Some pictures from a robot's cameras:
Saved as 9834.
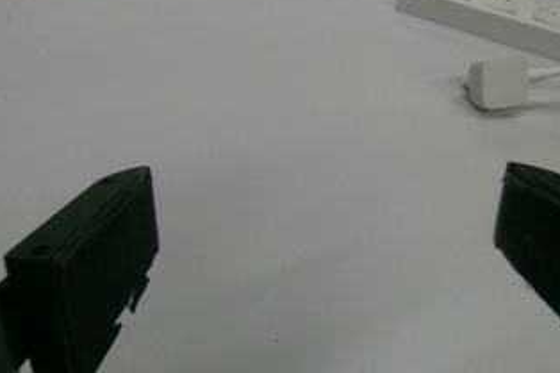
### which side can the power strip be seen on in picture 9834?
right

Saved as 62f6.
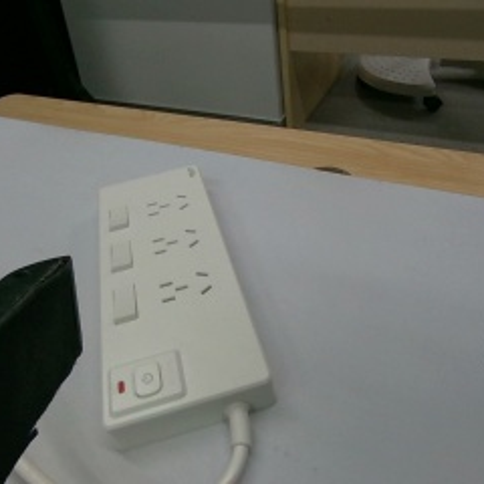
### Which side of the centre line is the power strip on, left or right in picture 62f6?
left

